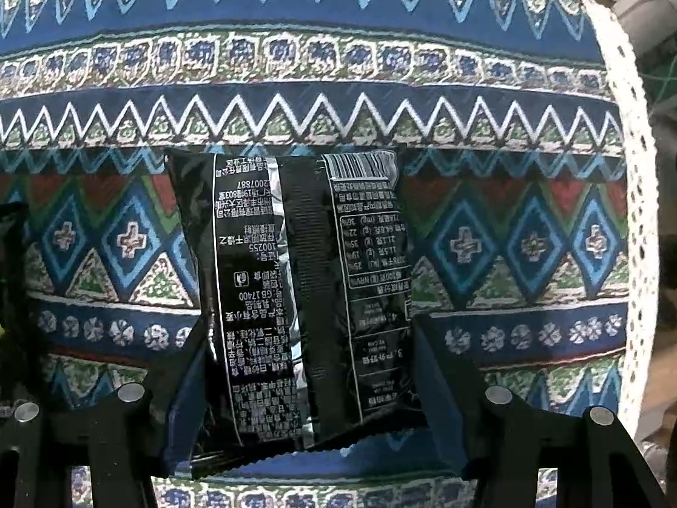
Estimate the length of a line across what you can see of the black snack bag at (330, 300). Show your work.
Actual size ≈ 6.0 cm
Edges: (203, 311), (409, 294)
Size in the image = √((409 - 203)² + (311 - 294)²) = 207 px
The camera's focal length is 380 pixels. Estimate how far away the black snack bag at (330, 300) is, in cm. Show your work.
Distance = focal length × actual size / size in the image = 380 × 6.0 / 207 = 11.0 cm
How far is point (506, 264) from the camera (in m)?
0.147
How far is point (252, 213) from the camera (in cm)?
10.4
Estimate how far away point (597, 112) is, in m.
0.142
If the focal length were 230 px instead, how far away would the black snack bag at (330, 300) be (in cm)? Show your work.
Distance = focal length × actual size / size in the image = 230 × 6.0 / 207 = 6.7 cm
